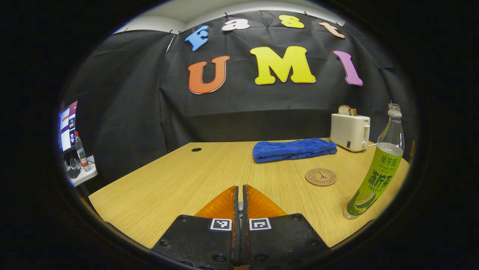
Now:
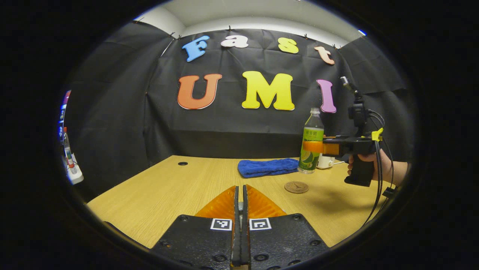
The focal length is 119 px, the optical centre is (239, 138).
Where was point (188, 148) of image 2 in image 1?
[205, 133]
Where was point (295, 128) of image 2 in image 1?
[320, 102]
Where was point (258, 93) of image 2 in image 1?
[270, 67]
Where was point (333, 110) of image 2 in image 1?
[360, 82]
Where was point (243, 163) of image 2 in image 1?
[259, 145]
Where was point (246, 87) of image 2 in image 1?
[256, 63]
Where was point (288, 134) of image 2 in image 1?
[313, 109]
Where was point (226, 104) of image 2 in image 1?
[238, 83]
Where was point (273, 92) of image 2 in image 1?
[287, 64]
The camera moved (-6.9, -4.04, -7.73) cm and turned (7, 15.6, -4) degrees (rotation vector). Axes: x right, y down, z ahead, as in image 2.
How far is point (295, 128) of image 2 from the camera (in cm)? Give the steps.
In image 1: (320, 102)
Lens distortion: too large to triangulate
Depth ≈ 67.2 cm
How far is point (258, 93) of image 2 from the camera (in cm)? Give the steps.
In image 1: (270, 67)
Lens distortion: too large to triangulate
Depth ≈ 66.6 cm
